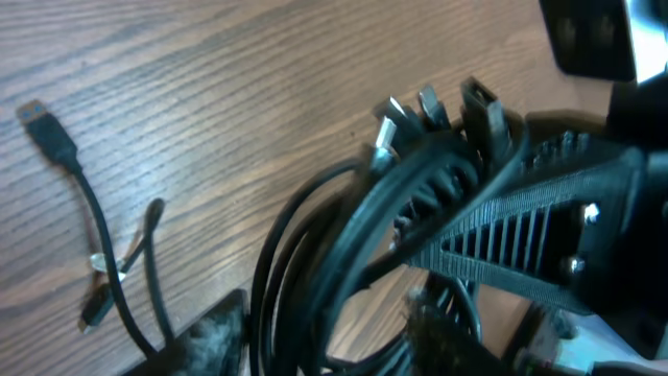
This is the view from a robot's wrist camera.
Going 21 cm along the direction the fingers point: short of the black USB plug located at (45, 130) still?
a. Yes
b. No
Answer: b
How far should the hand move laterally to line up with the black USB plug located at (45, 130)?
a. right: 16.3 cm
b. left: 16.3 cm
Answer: b
